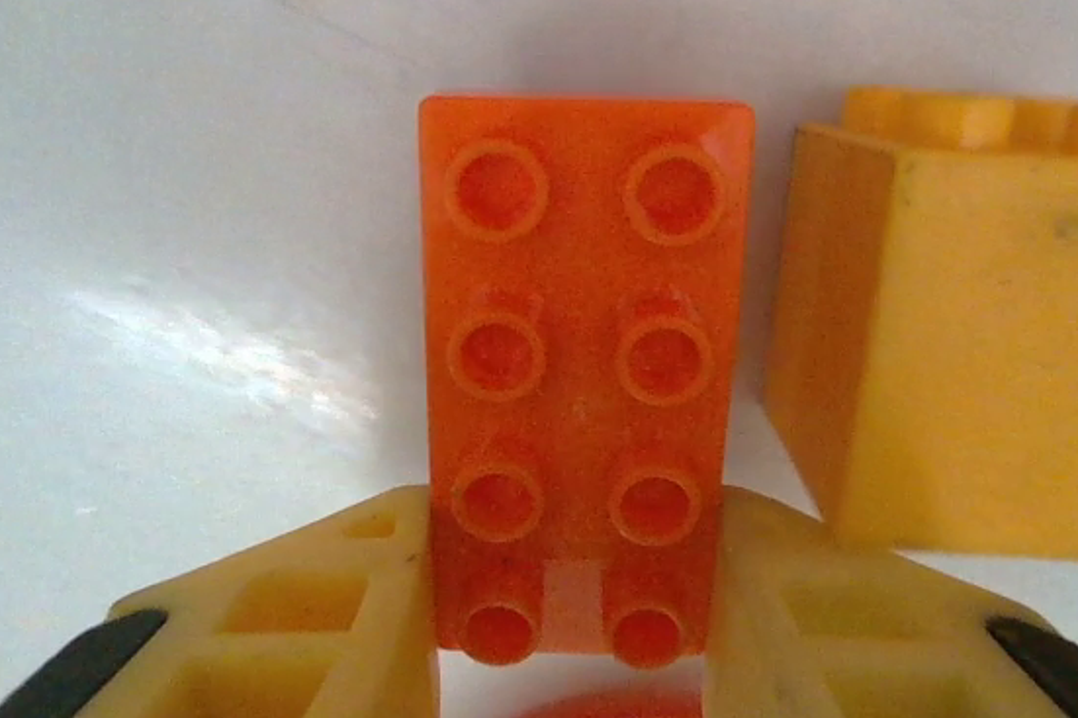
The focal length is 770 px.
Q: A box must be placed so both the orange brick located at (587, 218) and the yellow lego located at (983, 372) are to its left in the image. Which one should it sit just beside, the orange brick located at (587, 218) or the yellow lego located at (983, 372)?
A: The yellow lego.
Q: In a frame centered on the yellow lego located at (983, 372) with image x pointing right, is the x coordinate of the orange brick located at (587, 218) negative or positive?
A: Negative.
